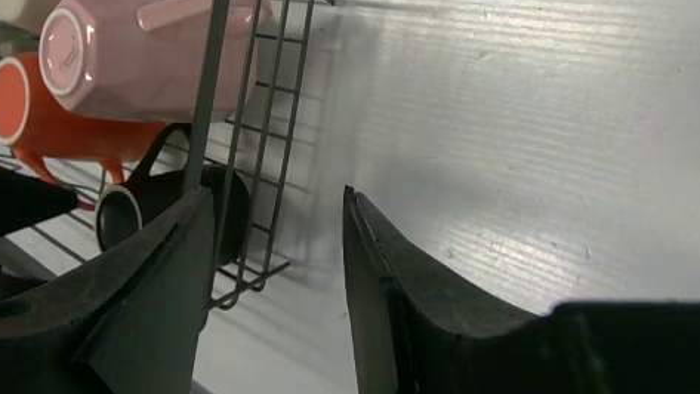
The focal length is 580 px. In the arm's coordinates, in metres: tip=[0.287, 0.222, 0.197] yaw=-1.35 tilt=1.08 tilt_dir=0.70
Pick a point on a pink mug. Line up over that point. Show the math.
Pink mug: at (122, 52)
Going straight down, the gripper lands at: (531, 175)
Error right in the picture ≈ -0.166 m
Error up in the picture ≈ 0.063 m
Picture right, in the arm's axes = (cos(yaw), sin(yaw)) = (cos(-1.35), sin(-1.35)) = (0.219, -0.976)
Picture up, in the arm's axes = (-sin(yaw), cos(yaw)) = (0.976, 0.219)
Move = error right × picture right + error up × picture up = -0.166 × (0.219, -0.976) + 0.063 × (0.976, 0.219) = (0.025, 0.176) m
New position = tip + move = (0.287, 0.222) + (0.025, 0.176) = (0.312, 0.398) m
Distance to move = √(0.025² + 0.176²) = 0.178 m
Lined up already (within 0.02 m)? 0.178 ≥ 0.02, so no
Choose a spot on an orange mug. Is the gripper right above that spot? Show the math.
Orange mug: at (28, 120)
Going straight down, the gripper lands at: (531, 175)
Error right in the picture ≈ -0.259 m
Error up in the picture ≈ 0.029 m
Picture right, in the arm's axes = (cos(yaw), sin(yaw)) = (cos(-1.35), sin(-1.35)) = (0.219, -0.976)
Picture up, in the arm's axes = (-sin(yaw), cos(yaw)) = (0.976, 0.219)
Move = error right × picture right + error up × picture up = -0.259 × (0.219, -0.976) + 0.029 × (0.976, 0.219) = (-0.028, 0.259) m
New position = tip + move = (0.287, 0.222) + (-0.028, 0.259) = (0.259, 0.481) m
Distance to move = √((-0.028)² + 0.259²) = 0.261 m
Lined up (within 0.02 m)? 0.261 ≥ 0.02, so no
